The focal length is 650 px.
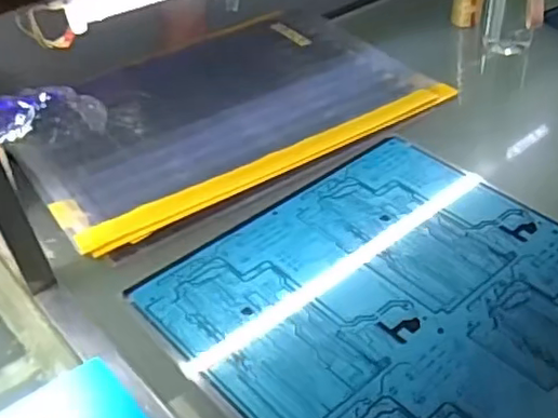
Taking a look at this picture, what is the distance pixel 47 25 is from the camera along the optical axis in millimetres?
601

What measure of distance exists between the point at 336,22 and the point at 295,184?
0.488 m

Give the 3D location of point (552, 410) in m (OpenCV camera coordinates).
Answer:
(0.239, 0.177, 0.541)

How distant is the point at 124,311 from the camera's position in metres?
0.683

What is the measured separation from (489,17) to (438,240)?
1.626ft

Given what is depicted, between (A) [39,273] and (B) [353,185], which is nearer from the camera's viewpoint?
(A) [39,273]

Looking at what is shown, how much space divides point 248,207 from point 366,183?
14.9 cm

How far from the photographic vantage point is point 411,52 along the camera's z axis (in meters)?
1.239

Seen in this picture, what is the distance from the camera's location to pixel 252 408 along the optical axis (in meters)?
0.579

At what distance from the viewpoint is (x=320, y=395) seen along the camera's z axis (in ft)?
1.889

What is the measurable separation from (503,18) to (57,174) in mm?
707

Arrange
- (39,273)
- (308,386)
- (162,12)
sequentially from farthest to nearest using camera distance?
(162,12) → (39,273) → (308,386)

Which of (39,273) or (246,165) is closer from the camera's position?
(39,273)

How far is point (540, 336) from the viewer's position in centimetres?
60.3

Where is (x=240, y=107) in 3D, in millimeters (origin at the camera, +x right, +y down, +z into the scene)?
(-54, -151, 1002)

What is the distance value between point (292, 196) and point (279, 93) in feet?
0.850

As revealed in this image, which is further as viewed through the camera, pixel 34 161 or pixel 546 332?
pixel 34 161

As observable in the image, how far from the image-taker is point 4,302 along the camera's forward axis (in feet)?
2.300

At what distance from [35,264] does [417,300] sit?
39.3cm

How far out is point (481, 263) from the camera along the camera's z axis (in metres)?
0.683

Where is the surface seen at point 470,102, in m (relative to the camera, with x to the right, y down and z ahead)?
(0.352, -0.195, 1.173)

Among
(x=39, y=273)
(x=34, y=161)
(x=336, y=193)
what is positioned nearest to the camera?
(x=39, y=273)

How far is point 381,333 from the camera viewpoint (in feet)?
2.051
